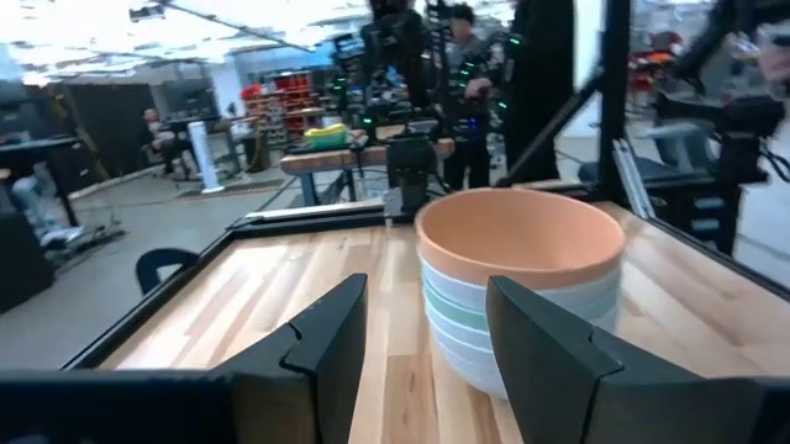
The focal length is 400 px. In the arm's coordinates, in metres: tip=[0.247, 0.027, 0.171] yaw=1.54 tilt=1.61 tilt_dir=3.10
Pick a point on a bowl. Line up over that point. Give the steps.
Bowl: at (525, 234)
Where the gripper would land: below the picture
Error right in the picture ≈ 0.097 m
Error up in the picture ≈ 0.243 m
Picture right, in the arm's axes = (cos(yaw), sin(yaw)) = (cos(1.54), sin(1.54)) = (0.031, 1.000)
Picture up, in the arm's axes = (-sin(yaw), cos(yaw)) = (-1.000, 0.031)
Move = error right × picture right + error up × picture up = 0.097 × (0.031, 1.000) + 0.243 × (-1.000, 0.031) = (-0.240, 0.105) m
New position = tip + move = (0.247, 0.027) + (-0.240, 0.105) = (0.007, 0.132) m
Length of the move = √((-0.240)² + 0.105²) = 0.262 m
Lined up already (within 0.02 m)? 0.262 ≥ 0.02, so no
